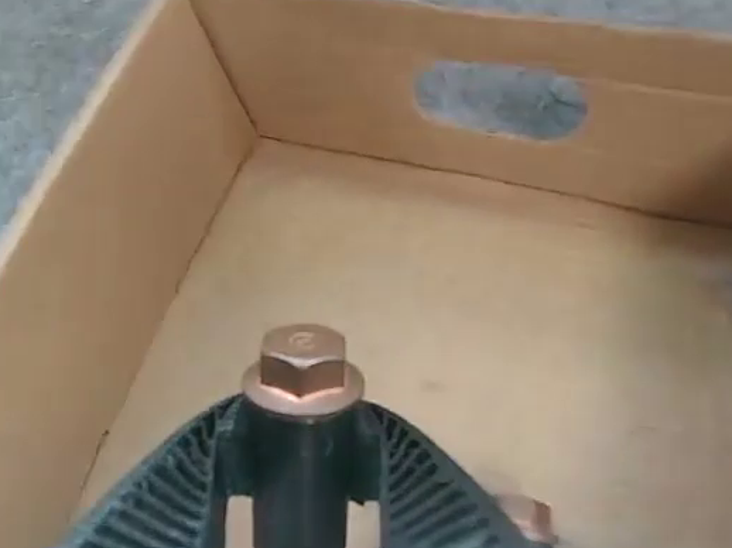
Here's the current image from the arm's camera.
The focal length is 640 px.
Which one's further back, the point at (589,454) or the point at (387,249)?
The point at (387,249) is further.
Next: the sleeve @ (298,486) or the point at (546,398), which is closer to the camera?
The sleeve @ (298,486) is closer.
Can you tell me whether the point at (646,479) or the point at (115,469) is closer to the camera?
Going with the point at (646,479).
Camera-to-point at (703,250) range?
208 millimetres from the camera.
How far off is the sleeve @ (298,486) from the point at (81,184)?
roughly 122 millimetres
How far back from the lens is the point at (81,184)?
Around 188 millimetres.
